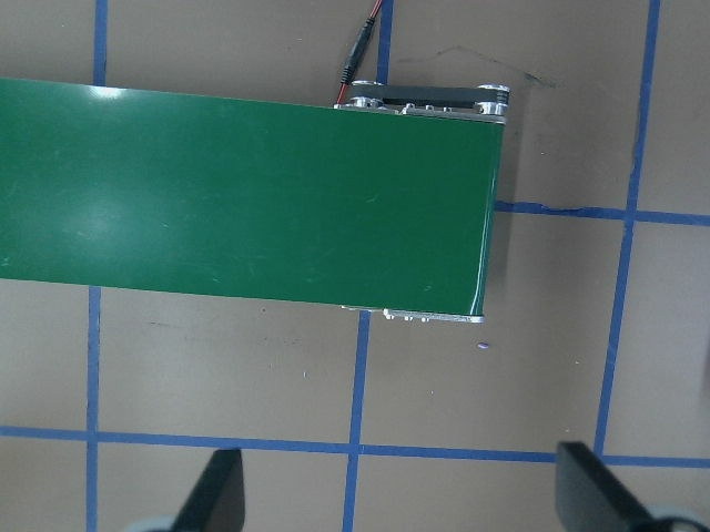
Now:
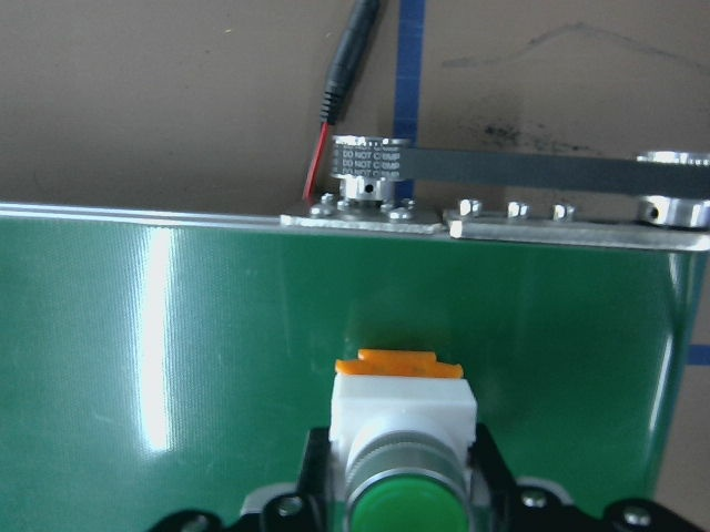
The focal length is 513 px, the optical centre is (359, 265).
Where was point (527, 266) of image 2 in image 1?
[432, 128]
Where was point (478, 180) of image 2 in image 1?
[413, 97]
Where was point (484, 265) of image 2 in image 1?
[415, 127]
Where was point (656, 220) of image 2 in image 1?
[483, 112]
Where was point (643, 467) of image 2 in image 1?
[482, 220]
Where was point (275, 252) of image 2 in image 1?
[332, 119]
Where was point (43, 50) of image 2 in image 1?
[207, 42]
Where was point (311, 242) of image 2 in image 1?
[347, 115]
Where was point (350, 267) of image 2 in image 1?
[362, 127]
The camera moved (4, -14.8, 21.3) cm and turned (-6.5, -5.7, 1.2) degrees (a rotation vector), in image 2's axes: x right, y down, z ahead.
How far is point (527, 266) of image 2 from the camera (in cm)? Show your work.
Same point in image 1: (432, 128)
Lens distortion: small
Without the rotation = (432, 128) rotated by (6.5, 5.7, -1.2) degrees = (485, 58)
Parallax in y = 58 - 266 = -208 px
Pixels from centre = 58 - 265 = -207 px
Depth = (focal length * move down - pixels from centre * move ahead) / parallax = (513 * (-14.8) - (-207) * 21.3) / (-208) = (-7592.4 - (-4409.1)) / (-208) = -3183.3 / (-208) = 15.3 cm
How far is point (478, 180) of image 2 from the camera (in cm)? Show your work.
Same point in image 1: (413, 97)
Lens distortion: small
Without the rotation = (413, 97) rotated by (6.5, 5.7, -1.2) degrees = (465, 25)
Parallax in y = 25 - 180 = -155 px
Pixels from centre = 25 - 265 = -240 px
Depth = (focal length * move down - pixels from centre * move ahead) / parallax = (513 * (-14.8) - (-240) * 21.3) / (-155) = (-7592.4 - (-5112)) / (-155) = -2480.4 / (-155) = 16.0 cm
